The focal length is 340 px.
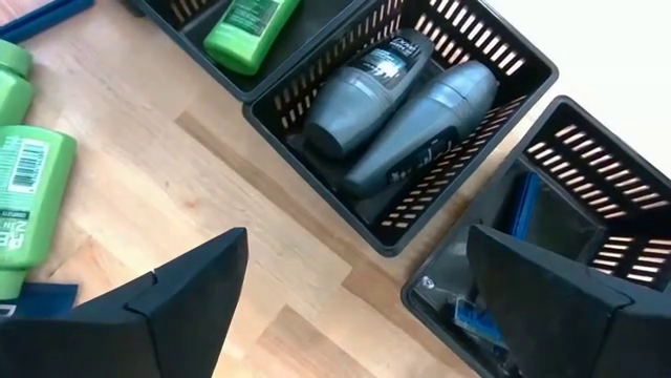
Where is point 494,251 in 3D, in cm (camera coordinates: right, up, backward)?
(4.4, -1.7, -9.2)

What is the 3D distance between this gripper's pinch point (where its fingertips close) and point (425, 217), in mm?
76

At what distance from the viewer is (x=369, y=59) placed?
20.8 cm

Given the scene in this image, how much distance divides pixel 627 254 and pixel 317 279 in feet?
0.650

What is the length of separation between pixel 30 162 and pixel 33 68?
3.18 inches

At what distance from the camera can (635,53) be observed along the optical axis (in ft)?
0.905

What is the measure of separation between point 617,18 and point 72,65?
42.2 cm

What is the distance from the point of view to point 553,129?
216mm

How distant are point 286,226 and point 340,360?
9.0cm

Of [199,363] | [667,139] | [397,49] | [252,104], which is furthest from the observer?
[667,139]

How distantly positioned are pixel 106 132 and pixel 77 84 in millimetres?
41

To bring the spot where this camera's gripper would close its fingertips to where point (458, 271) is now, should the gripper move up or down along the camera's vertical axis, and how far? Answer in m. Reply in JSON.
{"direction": "down", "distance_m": 0.036}

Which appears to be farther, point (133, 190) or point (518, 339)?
point (133, 190)

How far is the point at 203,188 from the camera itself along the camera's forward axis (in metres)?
0.225

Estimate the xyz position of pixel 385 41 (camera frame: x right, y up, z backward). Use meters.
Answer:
(0.034, 0.096, -0.221)

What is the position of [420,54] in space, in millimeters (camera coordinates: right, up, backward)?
(57, 87, -220)

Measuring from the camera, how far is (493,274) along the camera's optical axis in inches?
3.66

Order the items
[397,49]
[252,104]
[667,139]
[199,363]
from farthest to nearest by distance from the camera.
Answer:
1. [667,139]
2. [397,49]
3. [252,104]
4. [199,363]

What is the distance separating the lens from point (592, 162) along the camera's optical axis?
21.5 cm

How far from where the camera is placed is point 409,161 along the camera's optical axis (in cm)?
20.0

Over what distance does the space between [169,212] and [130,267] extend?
4.0 cm

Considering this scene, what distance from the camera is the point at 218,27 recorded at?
0.710 ft

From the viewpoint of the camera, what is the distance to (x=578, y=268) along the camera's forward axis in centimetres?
7.4

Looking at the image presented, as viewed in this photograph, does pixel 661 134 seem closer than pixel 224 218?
No

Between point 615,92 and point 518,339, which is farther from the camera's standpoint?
point 615,92

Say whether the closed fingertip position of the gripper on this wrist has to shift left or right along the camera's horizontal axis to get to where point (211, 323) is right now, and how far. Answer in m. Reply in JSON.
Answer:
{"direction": "left", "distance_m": 0.040}

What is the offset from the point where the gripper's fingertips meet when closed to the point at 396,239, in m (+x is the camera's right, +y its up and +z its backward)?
(0.022, -0.007, -0.065)
